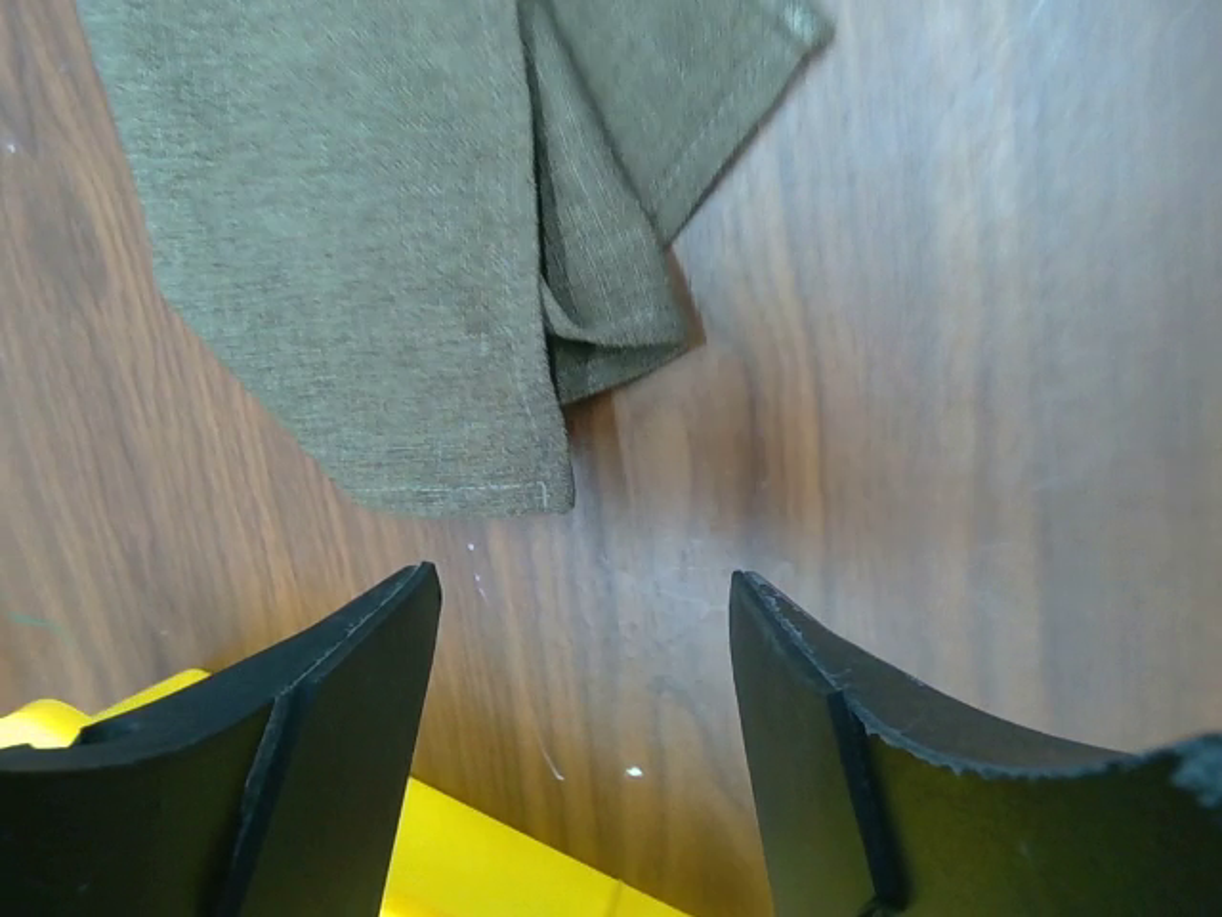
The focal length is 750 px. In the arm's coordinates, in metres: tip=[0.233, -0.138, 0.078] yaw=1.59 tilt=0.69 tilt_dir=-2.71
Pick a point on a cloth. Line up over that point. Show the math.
Cloth: at (413, 201)
Where the gripper would land: (664, 505)
Gap right in the picture ≈ -0.063 m
Gap up in the picture ≈ 0.080 m
Picture right, in the arm's axes = (cos(yaw), sin(yaw)) = (cos(1.59), sin(1.59)) = (-0.019, 1.000)
Picture up, in the arm's axes = (-sin(yaw), cos(yaw)) = (-1.000, -0.019)
Move = gap right * picture right + gap up * picture up = -0.063 * (-0.019, 1.000) + 0.080 * (-1.000, -0.019) = (-0.079, -0.065) m
New position = tip + move = (0.233, -0.138) + (-0.079, -0.065) = (0.154, -0.203) m
Distance to move = sqrt((-0.079)^2 + (-0.065)^2) = 0.102 m
Lined up already (within 0.02 m)? 0.102 >= 0.02, so no
